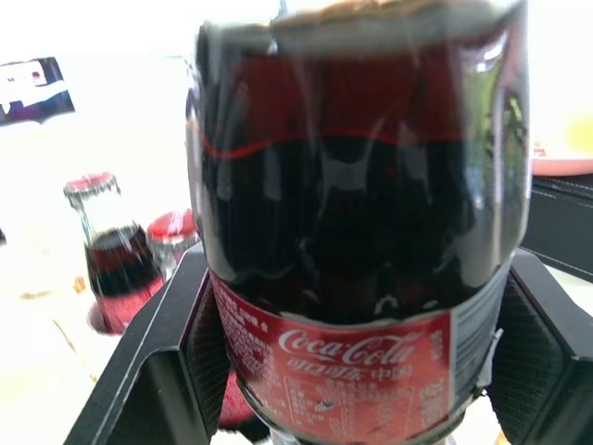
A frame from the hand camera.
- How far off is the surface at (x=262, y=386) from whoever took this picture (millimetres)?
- 61 millimetres
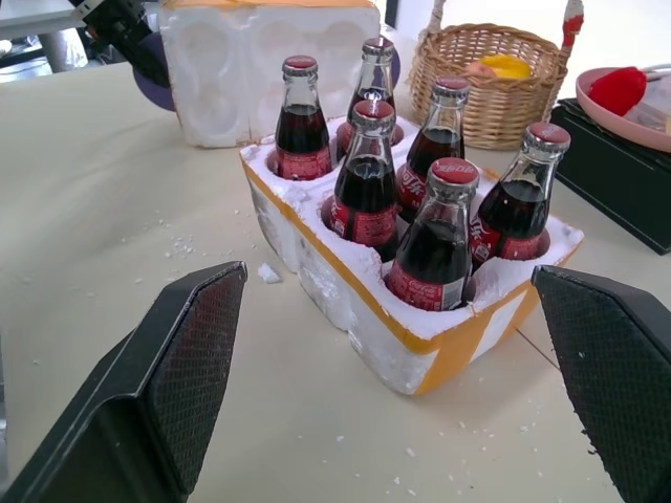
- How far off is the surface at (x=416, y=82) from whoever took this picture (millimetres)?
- 570 millimetres
